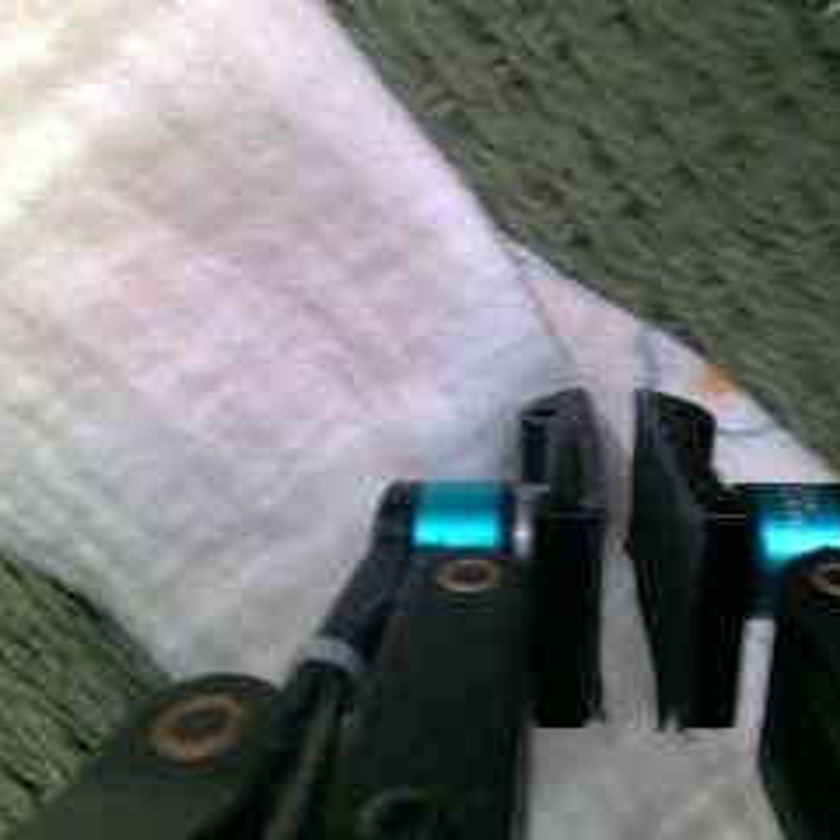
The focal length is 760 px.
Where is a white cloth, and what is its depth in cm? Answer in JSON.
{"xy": [166, 306], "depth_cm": 10.8}
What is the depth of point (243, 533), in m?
0.11
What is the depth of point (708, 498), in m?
0.08
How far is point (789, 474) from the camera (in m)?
0.14
